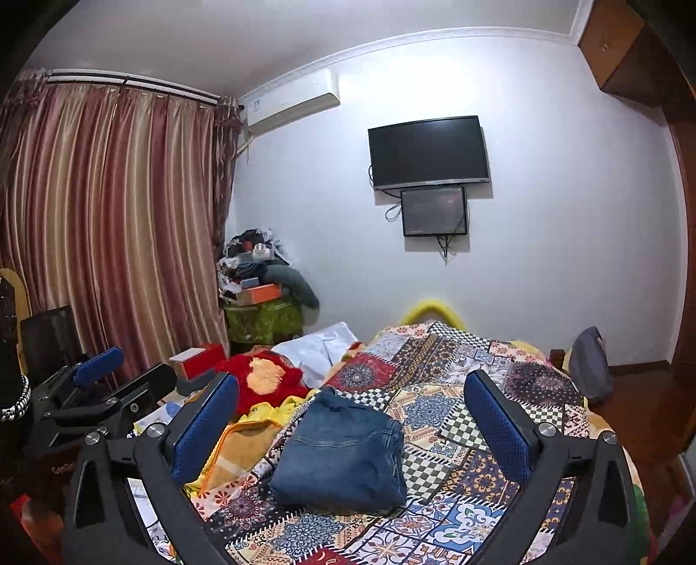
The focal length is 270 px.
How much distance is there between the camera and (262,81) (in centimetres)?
175.4

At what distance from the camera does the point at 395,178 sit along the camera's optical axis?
1.59 metres

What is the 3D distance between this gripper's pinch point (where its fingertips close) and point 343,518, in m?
0.38

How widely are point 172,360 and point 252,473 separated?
37.46 inches

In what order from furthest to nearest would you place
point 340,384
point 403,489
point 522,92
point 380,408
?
point 522,92 > point 340,384 > point 380,408 > point 403,489

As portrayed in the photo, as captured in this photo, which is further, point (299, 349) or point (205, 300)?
point (205, 300)

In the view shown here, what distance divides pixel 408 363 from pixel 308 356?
44.6cm

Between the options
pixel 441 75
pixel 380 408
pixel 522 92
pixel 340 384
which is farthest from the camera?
pixel 441 75

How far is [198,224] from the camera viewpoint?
1775 millimetres

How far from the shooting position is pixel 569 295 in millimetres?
1296

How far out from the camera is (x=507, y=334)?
5.038 feet

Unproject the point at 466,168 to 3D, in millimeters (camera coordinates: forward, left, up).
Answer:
(1385, -690, 749)

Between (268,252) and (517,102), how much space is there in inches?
82.47

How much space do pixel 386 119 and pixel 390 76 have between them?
390 millimetres

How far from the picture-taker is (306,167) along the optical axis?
1.90 m

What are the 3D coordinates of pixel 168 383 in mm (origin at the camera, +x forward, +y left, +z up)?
(124, 108, -54)

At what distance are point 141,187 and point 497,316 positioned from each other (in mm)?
2566

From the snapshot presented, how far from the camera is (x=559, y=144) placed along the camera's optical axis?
110.6 cm

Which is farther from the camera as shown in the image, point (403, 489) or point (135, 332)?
point (135, 332)

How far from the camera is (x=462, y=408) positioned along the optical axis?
20.97 inches

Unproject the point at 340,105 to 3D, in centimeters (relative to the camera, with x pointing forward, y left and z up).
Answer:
(166.7, 8.2, 141.8)

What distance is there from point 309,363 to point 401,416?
1.723 feet

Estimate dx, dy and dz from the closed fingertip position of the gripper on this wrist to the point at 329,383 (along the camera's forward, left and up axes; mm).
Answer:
(673, 69, -249)

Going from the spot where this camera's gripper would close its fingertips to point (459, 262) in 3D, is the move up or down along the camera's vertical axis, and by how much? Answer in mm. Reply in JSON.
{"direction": "up", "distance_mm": 225}

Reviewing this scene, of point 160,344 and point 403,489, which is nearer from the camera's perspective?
point 403,489

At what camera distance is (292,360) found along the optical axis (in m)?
1.01

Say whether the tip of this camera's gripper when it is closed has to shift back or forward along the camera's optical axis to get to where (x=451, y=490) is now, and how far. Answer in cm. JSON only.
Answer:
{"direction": "forward", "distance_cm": 21.6}
